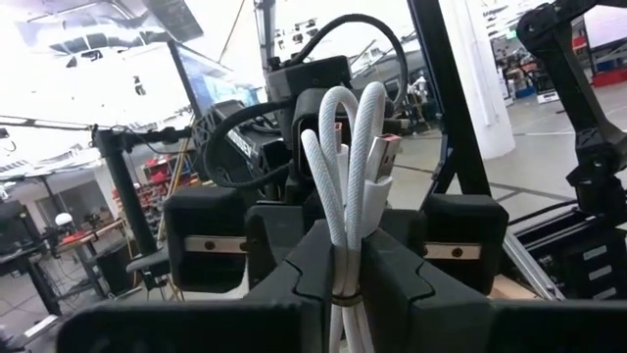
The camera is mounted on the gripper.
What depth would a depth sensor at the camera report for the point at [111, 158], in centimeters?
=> 95.5
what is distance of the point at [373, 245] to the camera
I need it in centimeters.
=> 8.6
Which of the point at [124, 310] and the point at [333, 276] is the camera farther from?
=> point at [333, 276]
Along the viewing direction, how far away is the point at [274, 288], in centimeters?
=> 6.2
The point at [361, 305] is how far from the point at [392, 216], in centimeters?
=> 5.8
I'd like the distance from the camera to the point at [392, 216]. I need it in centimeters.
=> 14.6
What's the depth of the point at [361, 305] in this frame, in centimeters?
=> 9.7
